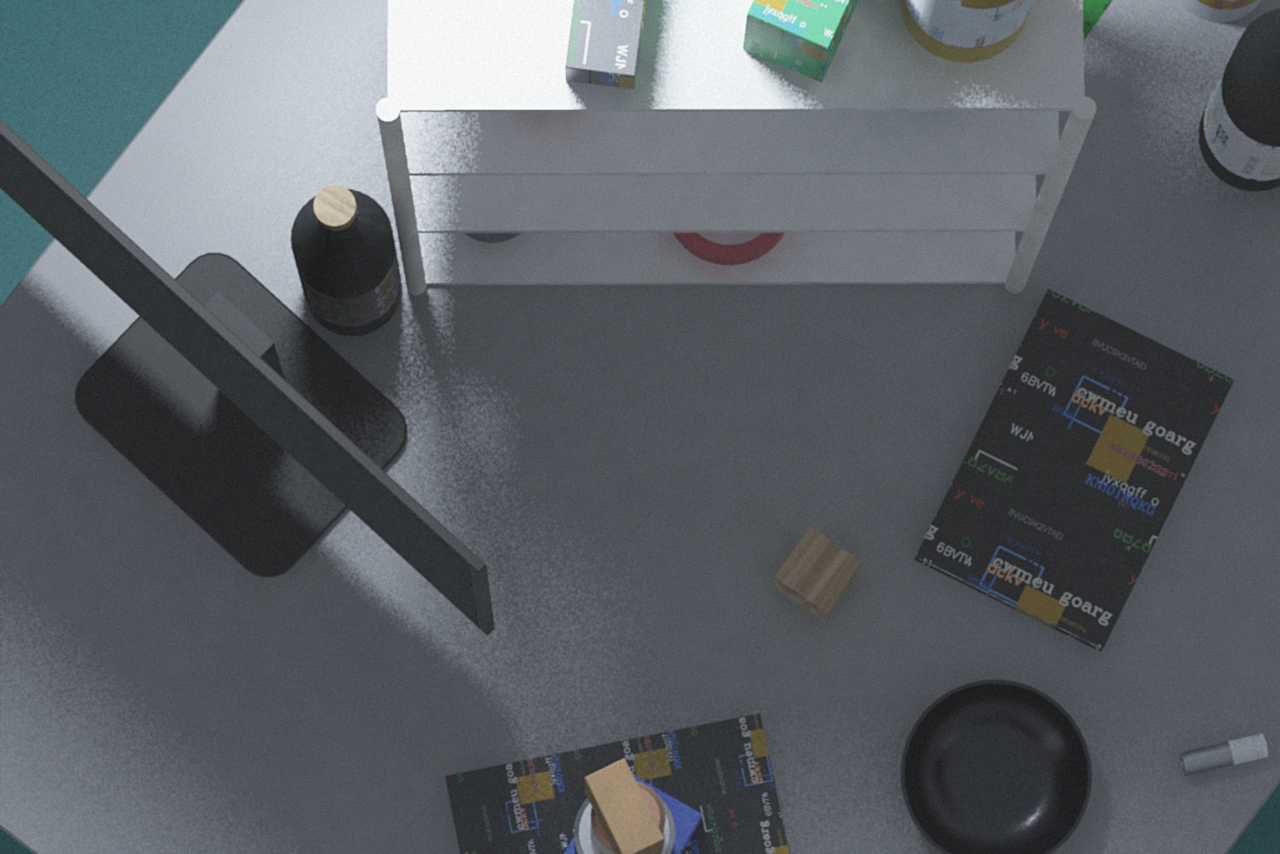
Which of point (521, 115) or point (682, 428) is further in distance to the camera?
point (682, 428)

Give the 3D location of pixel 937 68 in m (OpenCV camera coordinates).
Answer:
(0.198, -0.238, 3.562)

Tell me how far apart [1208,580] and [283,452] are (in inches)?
28.17

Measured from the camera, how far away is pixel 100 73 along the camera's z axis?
4973 mm

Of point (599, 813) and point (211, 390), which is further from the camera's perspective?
point (211, 390)

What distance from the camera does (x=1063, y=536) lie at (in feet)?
13.413

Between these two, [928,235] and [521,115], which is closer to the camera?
[521,115]

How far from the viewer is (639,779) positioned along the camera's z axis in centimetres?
402.1

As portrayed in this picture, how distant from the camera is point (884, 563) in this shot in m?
4.104

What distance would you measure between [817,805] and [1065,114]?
0.574 meters

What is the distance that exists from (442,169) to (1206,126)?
2.230ft

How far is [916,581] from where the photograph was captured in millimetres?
4101

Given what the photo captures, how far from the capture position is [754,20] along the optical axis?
347.7cm

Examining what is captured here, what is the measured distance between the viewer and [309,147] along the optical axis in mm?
4155

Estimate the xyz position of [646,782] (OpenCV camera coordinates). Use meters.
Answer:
(0.005, 0.270, 4.060)

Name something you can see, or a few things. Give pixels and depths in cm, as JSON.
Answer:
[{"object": "block", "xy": [816, 573], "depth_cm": 405.4}, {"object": "bottle", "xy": [347, 261], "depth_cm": 391.8}]

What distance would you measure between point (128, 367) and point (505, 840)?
0.466 metres

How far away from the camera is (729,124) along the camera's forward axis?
3.754m
